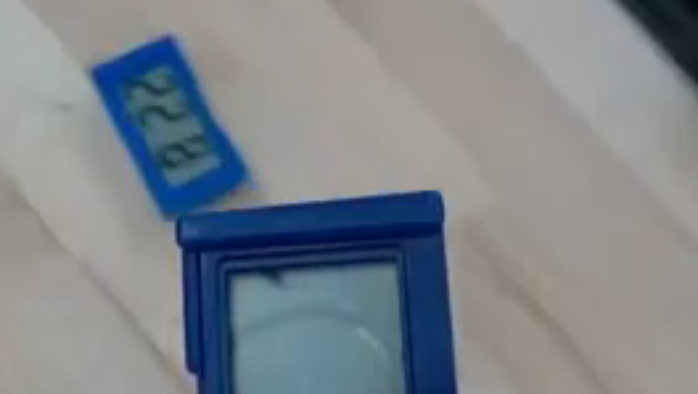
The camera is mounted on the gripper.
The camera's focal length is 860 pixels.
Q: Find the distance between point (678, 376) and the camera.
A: 32.6 cm.
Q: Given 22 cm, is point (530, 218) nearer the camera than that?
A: No.
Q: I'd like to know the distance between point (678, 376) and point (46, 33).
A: 27.4 cm.
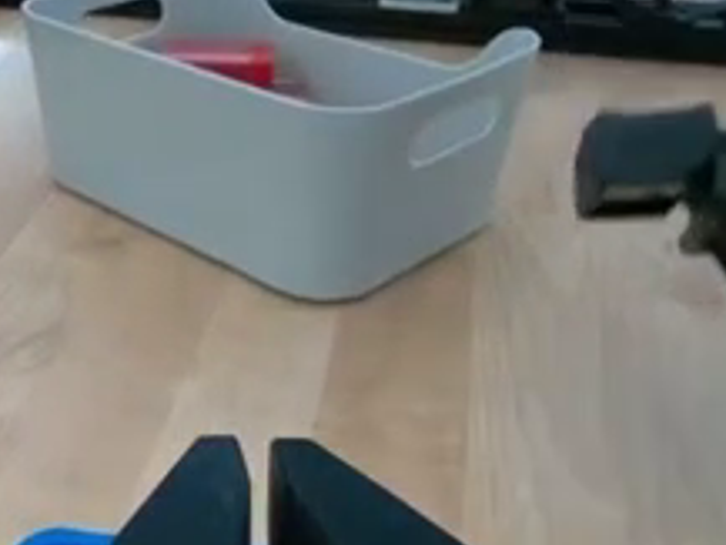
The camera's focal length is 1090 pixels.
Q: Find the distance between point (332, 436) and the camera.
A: 35.3 cm.
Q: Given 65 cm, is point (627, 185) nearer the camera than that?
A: Yes.
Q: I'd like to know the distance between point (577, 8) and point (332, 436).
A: 47.2 cm.
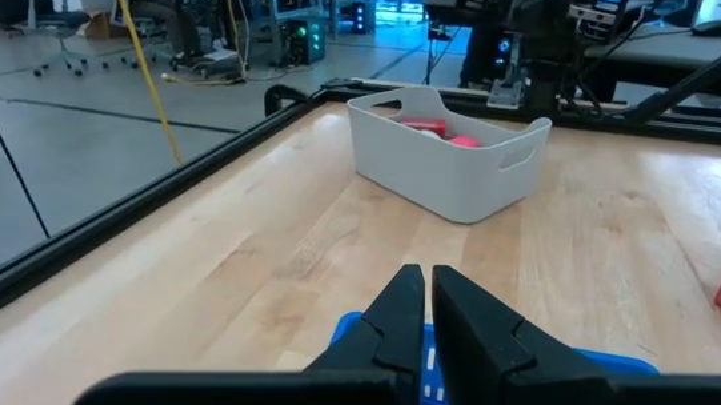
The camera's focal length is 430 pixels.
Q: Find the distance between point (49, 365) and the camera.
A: 27.6 cm.
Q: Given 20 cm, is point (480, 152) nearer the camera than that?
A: No.
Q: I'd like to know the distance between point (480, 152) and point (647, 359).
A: 19.4 cm.
